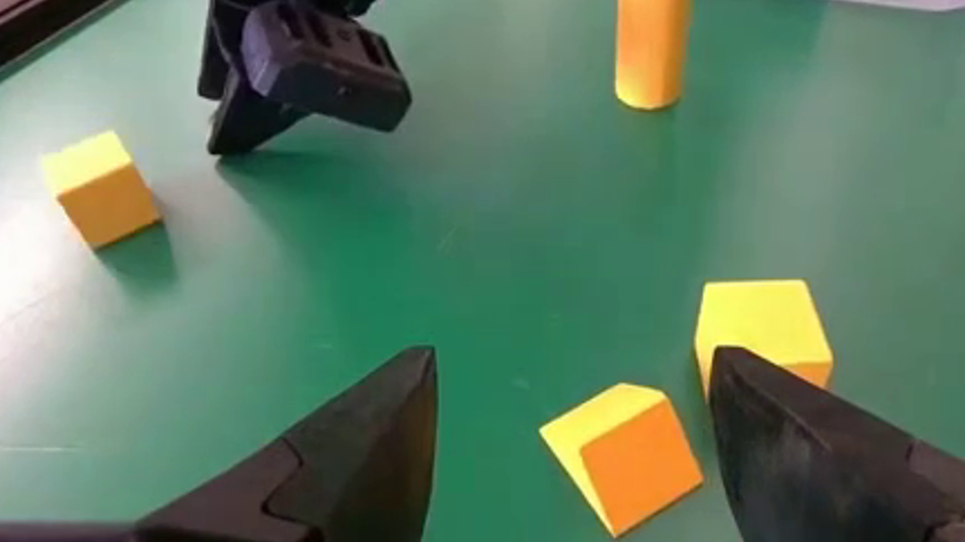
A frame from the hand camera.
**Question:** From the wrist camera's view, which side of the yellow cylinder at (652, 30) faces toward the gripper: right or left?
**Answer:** left

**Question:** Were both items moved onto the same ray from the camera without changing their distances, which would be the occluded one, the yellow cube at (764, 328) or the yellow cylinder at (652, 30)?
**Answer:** the yellow cylinder

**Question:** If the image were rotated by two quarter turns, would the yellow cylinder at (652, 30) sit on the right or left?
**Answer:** left

